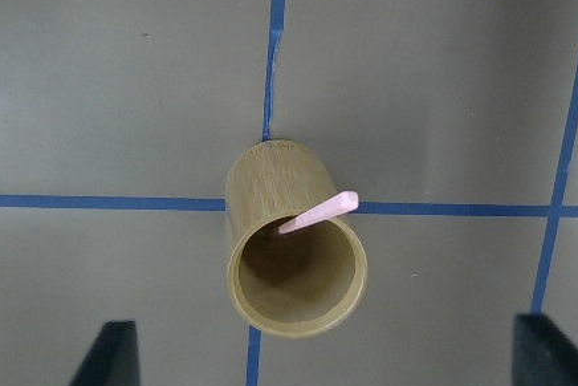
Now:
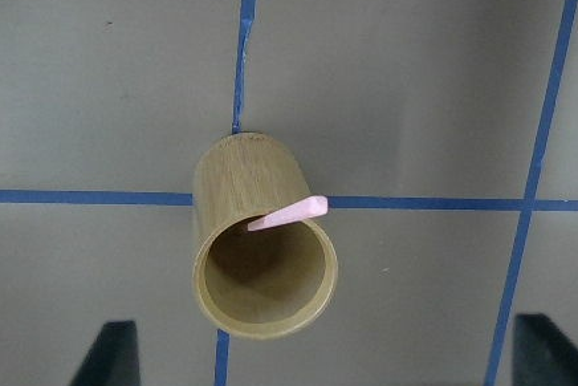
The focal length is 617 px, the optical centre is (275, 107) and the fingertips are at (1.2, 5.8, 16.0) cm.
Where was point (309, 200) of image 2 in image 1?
[340, 196]
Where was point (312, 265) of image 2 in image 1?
[342, 267]
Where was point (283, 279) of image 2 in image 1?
[313, 280]
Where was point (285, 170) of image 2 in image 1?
[315, 174]
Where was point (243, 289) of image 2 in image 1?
[275, 291]
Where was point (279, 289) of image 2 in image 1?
[310, 290]
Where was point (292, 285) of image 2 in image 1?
[323, 286]
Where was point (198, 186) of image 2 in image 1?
[230, 190]
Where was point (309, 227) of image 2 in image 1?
[339, 228]
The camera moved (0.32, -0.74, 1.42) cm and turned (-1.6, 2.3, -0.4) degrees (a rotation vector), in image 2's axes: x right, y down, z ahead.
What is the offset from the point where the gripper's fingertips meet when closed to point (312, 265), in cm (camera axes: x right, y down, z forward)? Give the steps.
Match in image 1: (342, 267)
Lens distortion: small, but the parallax is too slight for a reliable depth
Depth by eye ≈ 37.7 cm
Right of the camera = (x − centre x) × depth ÷ focal length = (312 − 275) × 37.7 ÷ 617 = 2.3 cm
Down from the camera = (y − centre y) × depth ÷ focal length = (265 − 107) × 37.7 ÷ 617 = 9.7 cm
From the fingertips = (right, down, depth) − fingertips = (2.3, 9.7, 37.7) − (1.2, 5.8, 16.0) = (1.1, 3.9, 21.7) cm
Between the fingers? no
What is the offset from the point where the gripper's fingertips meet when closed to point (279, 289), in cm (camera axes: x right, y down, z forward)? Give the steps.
Match in image 1: (310, 290)
Lens distortion: small
With the camera's turn undone = (310, 290) rotated by (1.6, -2.3, 0.4) degrees = (284, 271)
Shift in y = 271 − 289 = -18 px
Pixels from centre = 271 − 107 = 164 px
Depth = (focal length × move down − pixels from centre × move ahead) ÷ shift = (617 × (-0.74) − 164 × 1.42) ÷ (-18) = (-456.58 − 232.88) ÷ (-18) = -689.46 ÷ (-18) = 38.3 cm
Right of the camera = (x − centre x) × depth ÷ focal length = (279 − 275) × 38.3 ÷ 617 = 0.2 cm
Down from the camera = (y − centre y) × depth ÷ focal length = (289 − 107) × 38.3 ÷ 617 = 11.3 cm
From the fingertips = (right, down, depth) − fingertips = (0.2, 11.3, 38.3) − (1.2, 5.8, 16.0) = (-1.0, 5.5, 22.3) cm
Between the fingers? no
